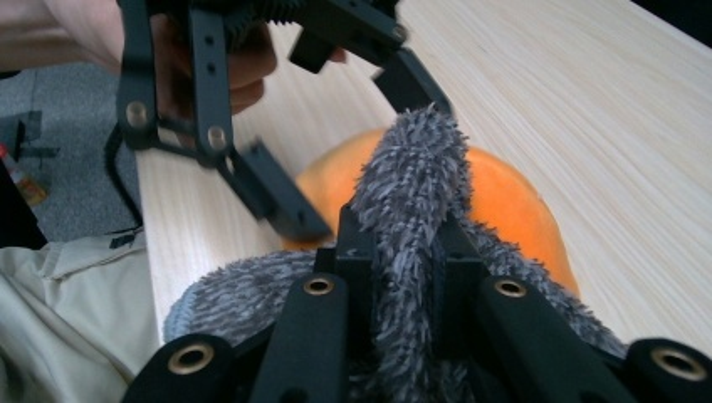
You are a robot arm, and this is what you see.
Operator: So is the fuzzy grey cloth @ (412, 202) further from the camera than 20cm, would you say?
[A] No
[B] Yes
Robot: A
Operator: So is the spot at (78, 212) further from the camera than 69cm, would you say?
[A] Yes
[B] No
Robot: A
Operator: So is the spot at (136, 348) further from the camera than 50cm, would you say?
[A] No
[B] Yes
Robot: A
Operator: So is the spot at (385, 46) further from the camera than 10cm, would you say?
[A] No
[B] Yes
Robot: B
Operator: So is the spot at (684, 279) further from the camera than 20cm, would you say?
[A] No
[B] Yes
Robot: B
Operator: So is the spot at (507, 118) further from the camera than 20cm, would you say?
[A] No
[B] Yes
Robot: B
